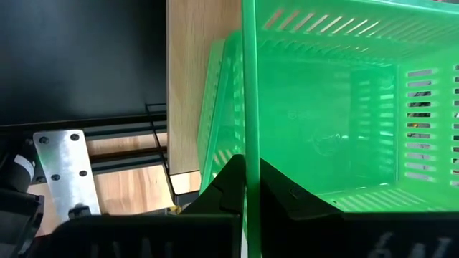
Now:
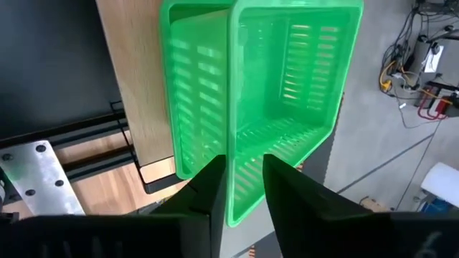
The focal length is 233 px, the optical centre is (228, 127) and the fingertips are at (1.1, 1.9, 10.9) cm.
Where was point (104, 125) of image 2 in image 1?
[137, 124]
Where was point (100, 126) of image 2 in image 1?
[133, 125]
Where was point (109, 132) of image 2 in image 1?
[141, 132]
